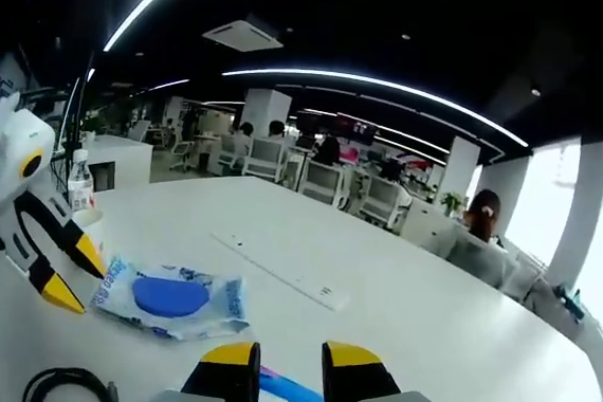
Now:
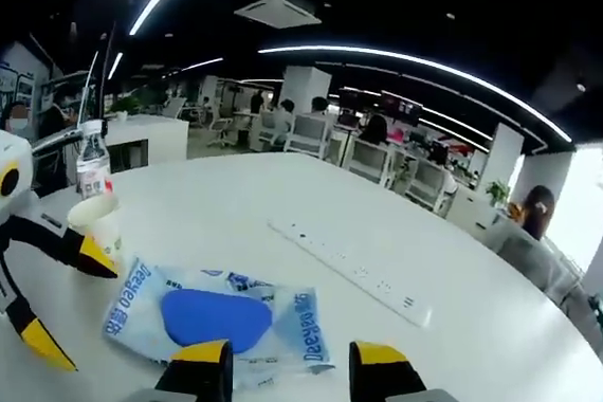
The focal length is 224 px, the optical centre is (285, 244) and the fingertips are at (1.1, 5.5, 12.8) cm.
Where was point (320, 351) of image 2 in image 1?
[239, 314]
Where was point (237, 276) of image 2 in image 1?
[186, 270]
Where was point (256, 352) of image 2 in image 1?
[196, 315]
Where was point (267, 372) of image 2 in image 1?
[201, 324]
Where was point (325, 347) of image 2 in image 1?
[242, 311]
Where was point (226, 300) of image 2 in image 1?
[178, 285]
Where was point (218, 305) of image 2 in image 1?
[172, 287]
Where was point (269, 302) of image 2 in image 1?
[208, 286]
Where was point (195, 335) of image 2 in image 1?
[156, 306]
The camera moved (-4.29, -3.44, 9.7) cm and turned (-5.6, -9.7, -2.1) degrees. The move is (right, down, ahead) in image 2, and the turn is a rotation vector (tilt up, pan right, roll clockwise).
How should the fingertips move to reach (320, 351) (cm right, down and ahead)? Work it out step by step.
Same point in image 1: (239, 314)
Lens distortion: too large to triangulate
Depth by eye ≈ 17.1 cm
Right of the camera ≈ 3.0 cm
Down from the camera ≈ 9.0 cm
Offset = (right, down, depth) - fingertips = (3.0, 9.0, 17.1) - (1.1, 5.5, 12.8) = (1.9, 3.5, 4.3) cm
Is that point where the fingertips would close? no
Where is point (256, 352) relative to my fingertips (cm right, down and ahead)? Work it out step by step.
Same point in image 1: (196, 315)
Lens distortion: small
Corrected for the turn = (196, 315) rotated by (5.6, 9.7, 2.1) degrees = (237, 286)
Shift in y = 286 - 352 = -66 px
Pixels from centre = 286 - 244 = 42 px
Depth = (focal length × move down - pixels from centre × move ahead) / shift = (224 × (-3.44) - 42 × 9.7) / (-66) = (-770.56 - 407.4) / (-66) = -1177.96 / (-66) = 17.8 cm
Right of the camera ≈ -2.6 cm
Down from the camera ≈ 9.4 cm
Offset = (right, down, depth) - fingertips = (-2.6, 9.4, 17.8) - (1.1, 5.5, 12.8) = (-3.7, 3.9, 5.0) cm
Is that point where the fingertips would close? no
